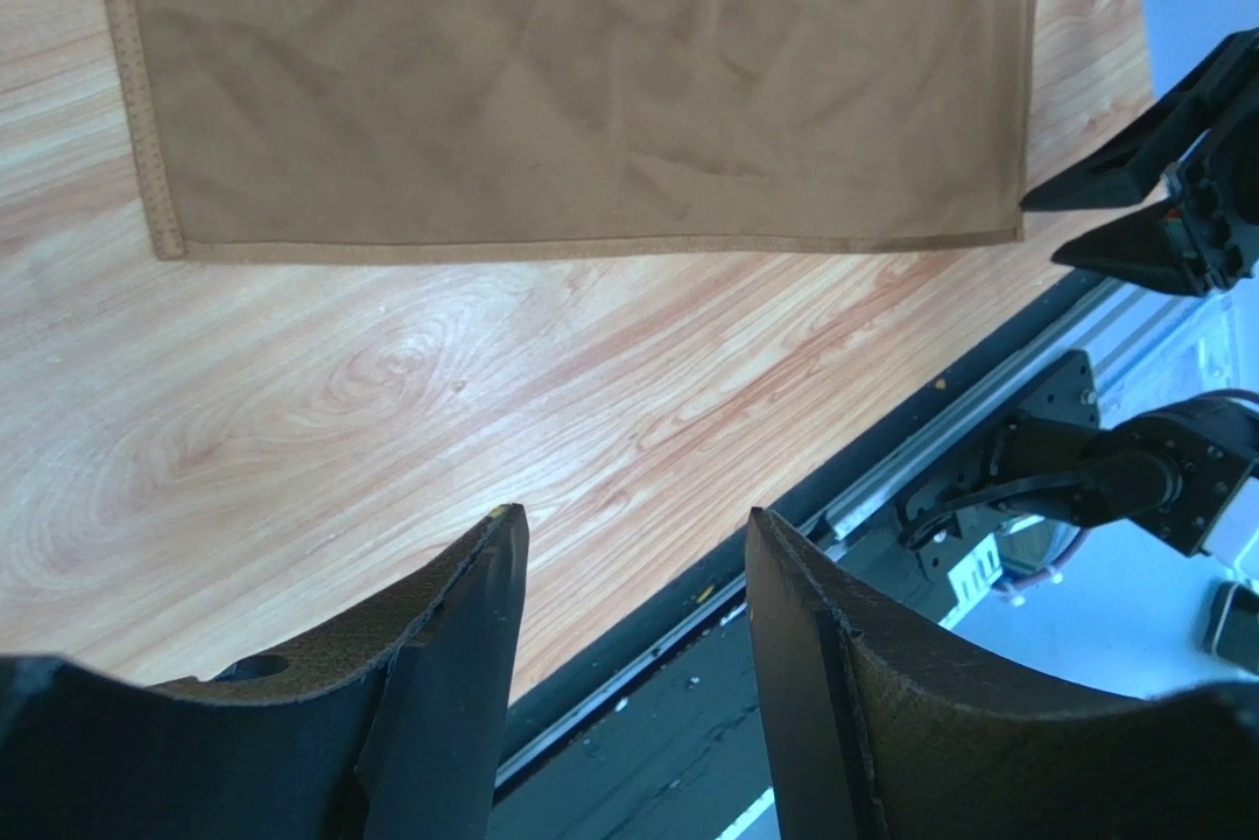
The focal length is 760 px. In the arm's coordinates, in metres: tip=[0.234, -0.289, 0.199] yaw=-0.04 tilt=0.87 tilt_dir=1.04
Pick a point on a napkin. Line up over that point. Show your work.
Napkin: at (584, 123)
Where the gripper would land: (412, 417)
Offset right in the picture ≈ 0.077 m
Offset up in the picture ≈ 0.126 m
Picture right, in the arm's axes = (cos(yaw), sin(yaw)) = (cos(-0.04), sin(-0.04)) = (0.999, -0.040)
Picture up, in the arm's axes = (-sin(yaw), cos(yaw)) = (0.040, 0.999)
Move = offset right × picture right + offset up × picture up = 0.077 × (0.999, -0.040) + 0.126 × (0.040, 0.999) = (0.082, 0.123) m
New position = tip + move = (0.234, -0.289) + (0.082, 0.123) = (0.316, -0.166) m
Distance to move = √(0.082² + 0.123²) = 0.148 m
Lined up before moving (within 0.02 m)? 0.148 ≥ 0.02, so no
